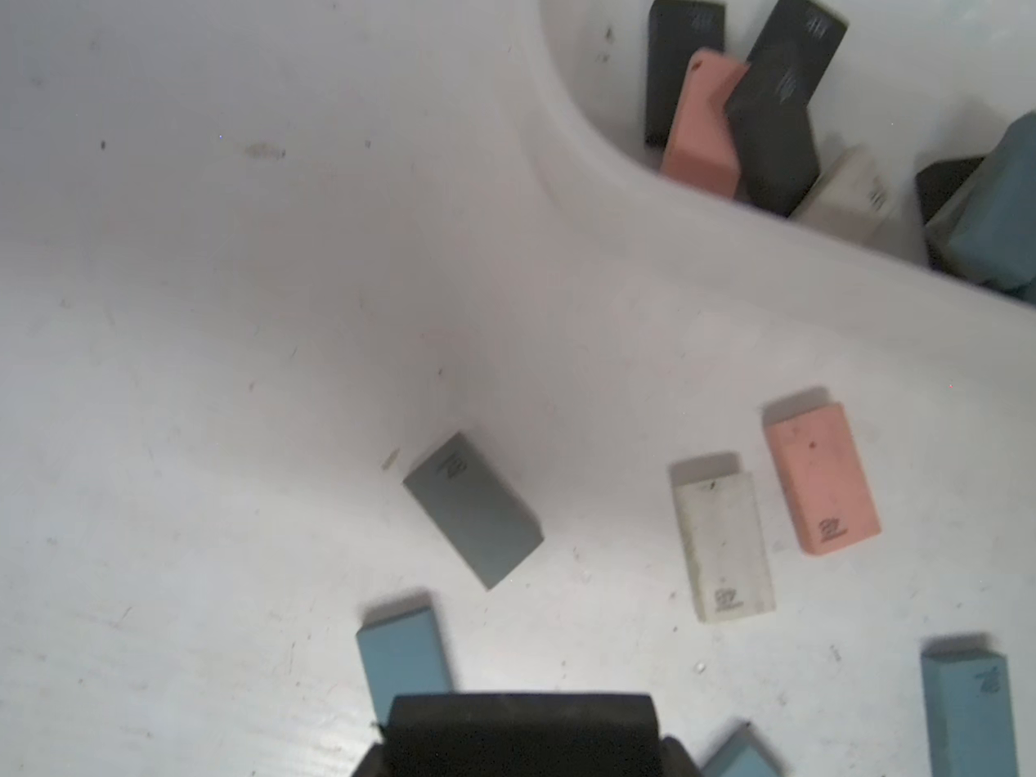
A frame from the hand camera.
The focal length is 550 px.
Verify: width of the loose eraser > 0.5 inches? Answer yes or no. yes
Give the 3D distance separating the loose eraser seen at (727, 539) and the black eraser seen at (522, 774). [inches] Just the number. 4.8
how far away is the counter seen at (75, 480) from the camera in this shot
[inches] Just the number. 7.1
